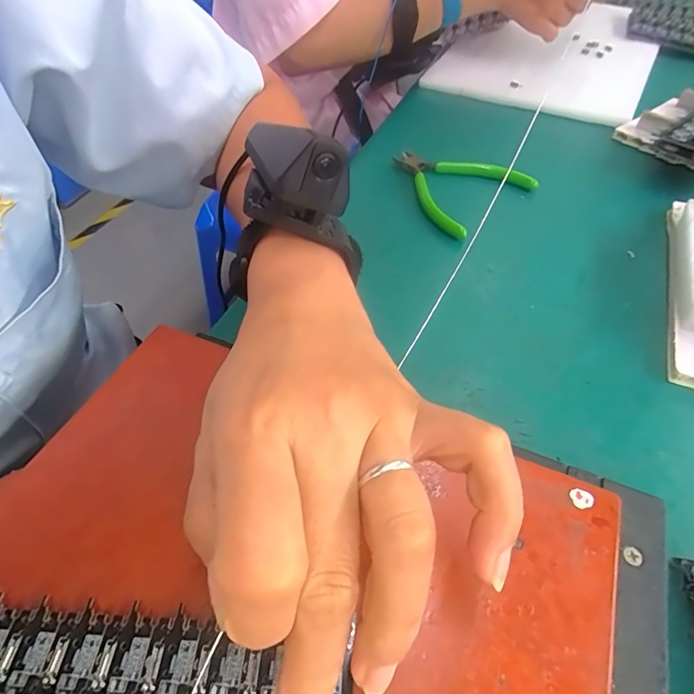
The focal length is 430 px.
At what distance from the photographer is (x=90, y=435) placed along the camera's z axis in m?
0.194

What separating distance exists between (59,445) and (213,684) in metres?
0.120

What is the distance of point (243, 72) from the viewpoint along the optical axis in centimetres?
26.6

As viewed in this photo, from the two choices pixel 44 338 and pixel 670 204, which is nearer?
pixel 44 338

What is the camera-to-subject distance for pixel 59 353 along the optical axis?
24.1 cm

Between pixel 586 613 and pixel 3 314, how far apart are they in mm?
262

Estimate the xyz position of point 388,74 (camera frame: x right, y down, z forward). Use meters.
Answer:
(0.049, -0.321, 0.507)

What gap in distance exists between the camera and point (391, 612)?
0.354 feet

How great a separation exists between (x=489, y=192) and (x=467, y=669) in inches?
13.44

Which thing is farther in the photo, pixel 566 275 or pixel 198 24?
pixel 566 275

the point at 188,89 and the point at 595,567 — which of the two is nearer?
the point at 595,567

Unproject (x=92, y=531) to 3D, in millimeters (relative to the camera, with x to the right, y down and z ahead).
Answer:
(-98, 72, 167)

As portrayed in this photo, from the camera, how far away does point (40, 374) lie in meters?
0.227

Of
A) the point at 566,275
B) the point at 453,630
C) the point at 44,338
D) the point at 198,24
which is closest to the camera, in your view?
the point at 453,630

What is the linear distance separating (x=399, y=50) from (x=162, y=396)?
18.69 inches

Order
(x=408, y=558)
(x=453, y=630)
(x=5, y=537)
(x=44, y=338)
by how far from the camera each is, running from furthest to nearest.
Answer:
1. (x=44, y=338)
2. (x=5, y=537)
3. (x=453, y=630)
4. (x=408, y=558)

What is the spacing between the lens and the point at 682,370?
240mm

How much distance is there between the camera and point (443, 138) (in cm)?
49.3

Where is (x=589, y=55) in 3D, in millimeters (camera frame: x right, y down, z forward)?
(278, -334, 495)

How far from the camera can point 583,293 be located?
0.291 m

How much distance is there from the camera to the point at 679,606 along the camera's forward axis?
179 millimetres

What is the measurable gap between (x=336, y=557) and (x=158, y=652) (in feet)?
0.259

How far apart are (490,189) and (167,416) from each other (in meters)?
0.317
